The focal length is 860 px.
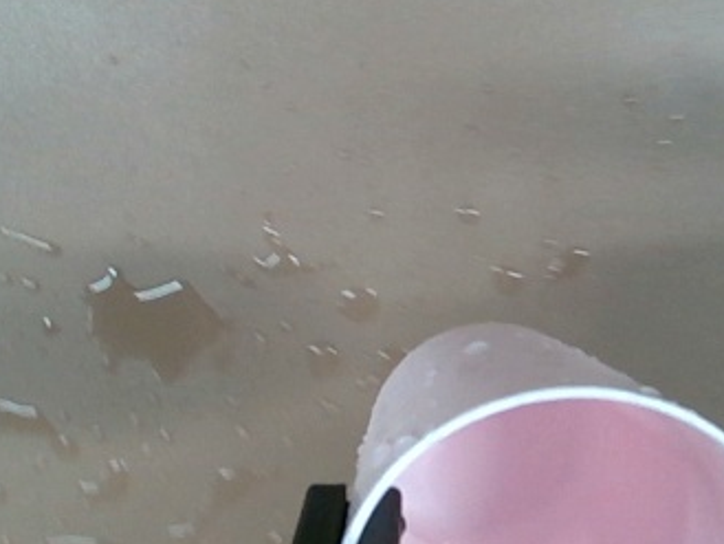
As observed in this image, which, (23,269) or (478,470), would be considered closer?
(478,470)

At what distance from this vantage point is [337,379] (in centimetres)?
34.5

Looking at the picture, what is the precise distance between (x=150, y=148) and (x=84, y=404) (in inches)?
4.20

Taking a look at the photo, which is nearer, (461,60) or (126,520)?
(461,60)

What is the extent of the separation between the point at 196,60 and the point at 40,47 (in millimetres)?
56

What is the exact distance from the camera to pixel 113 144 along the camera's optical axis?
0.321 m

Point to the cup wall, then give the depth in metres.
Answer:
(595, 534), 0.202 metres

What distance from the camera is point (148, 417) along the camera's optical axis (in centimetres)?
34.9

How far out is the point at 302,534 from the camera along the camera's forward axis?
0.467 feet

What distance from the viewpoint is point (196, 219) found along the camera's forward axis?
328 millimetres

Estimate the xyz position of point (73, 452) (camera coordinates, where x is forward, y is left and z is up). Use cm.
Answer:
(35.2, 11.6, -7.3)

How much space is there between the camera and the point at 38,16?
309mm

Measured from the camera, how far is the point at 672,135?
0.321 metres

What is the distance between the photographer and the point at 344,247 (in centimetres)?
33.2

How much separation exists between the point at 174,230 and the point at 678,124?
197mm

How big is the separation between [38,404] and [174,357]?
58mm

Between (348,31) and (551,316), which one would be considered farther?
(551,316)

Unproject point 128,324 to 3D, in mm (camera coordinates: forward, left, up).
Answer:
(339, 91, -20)
